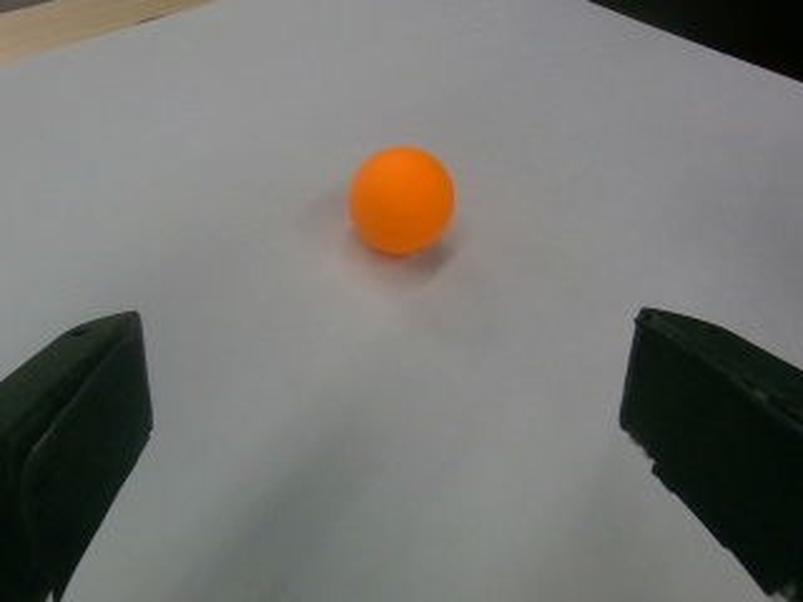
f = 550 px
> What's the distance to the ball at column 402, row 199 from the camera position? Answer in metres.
0.192m
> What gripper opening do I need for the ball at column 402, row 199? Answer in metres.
0.038m
